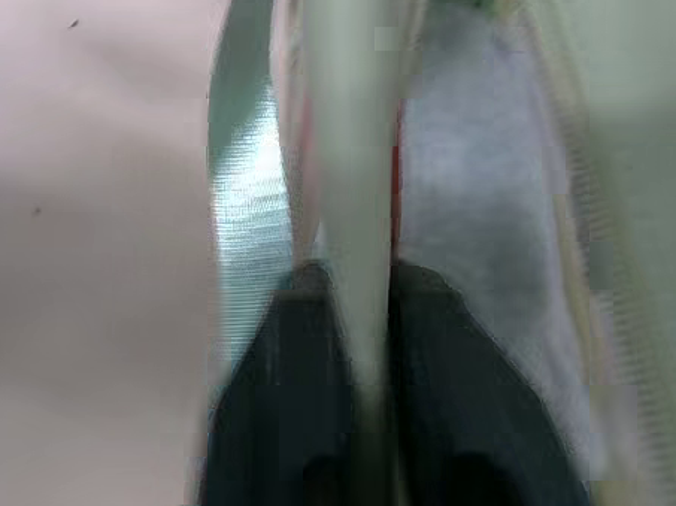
How far is the spot at pixel (x=420, y=302) from where the picture was taken? Tell me briefly.
In this image, the depth of the spot at pixel (x=420, y=302) is roughly 0.072 metres.
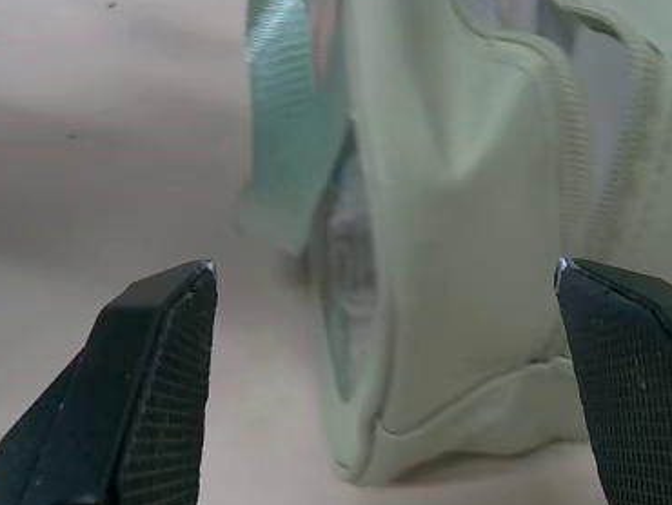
How far is the spot at pixel (x=543, y=168) from where the picture was taken? Tell me briefly.
In this image, the depth of the spot at pixel (x=543, y=168) is roughly 0.127 metres.
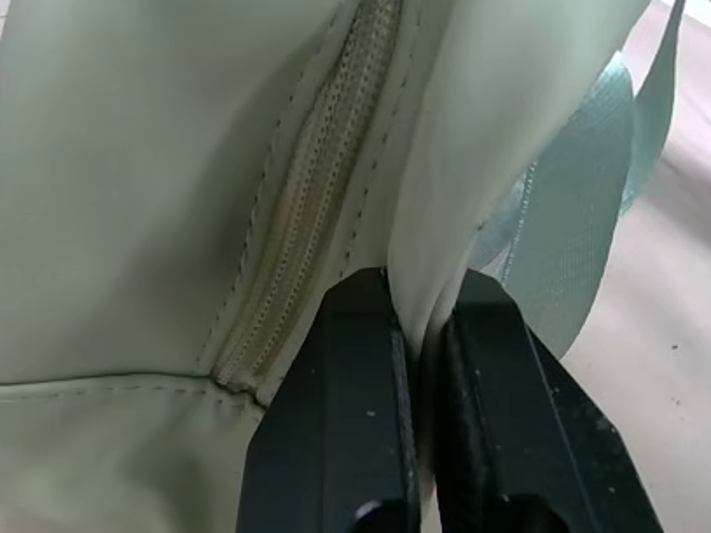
How far is the spot at pixel (x=67, y=276) from where the picture was taken? Tell me briefly.
In this image, the depth of the spot at pixel (x=67, y=276) is roughly 0.101 metres.
